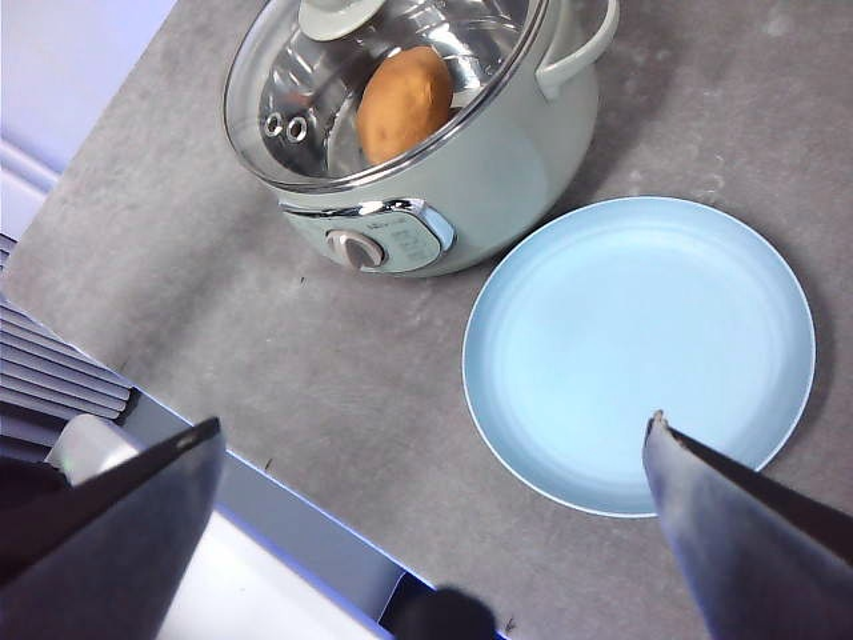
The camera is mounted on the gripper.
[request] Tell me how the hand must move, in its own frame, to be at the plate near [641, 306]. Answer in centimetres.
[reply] Move the gripper 13.1 cm to the right, 5.9 cm down and 24.3 cm forward.
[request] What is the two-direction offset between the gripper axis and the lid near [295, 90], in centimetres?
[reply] Aligning the claw with the lid near [295, 90] in gripper coordinates takes 10.8 cm to the left and 6.8 cm up.
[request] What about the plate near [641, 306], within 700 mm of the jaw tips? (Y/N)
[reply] Y.
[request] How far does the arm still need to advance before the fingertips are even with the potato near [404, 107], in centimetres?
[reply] 31.6 cm in the pointing direction.
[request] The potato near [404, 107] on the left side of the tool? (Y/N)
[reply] Y.
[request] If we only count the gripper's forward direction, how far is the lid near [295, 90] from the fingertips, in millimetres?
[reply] 381 mm.
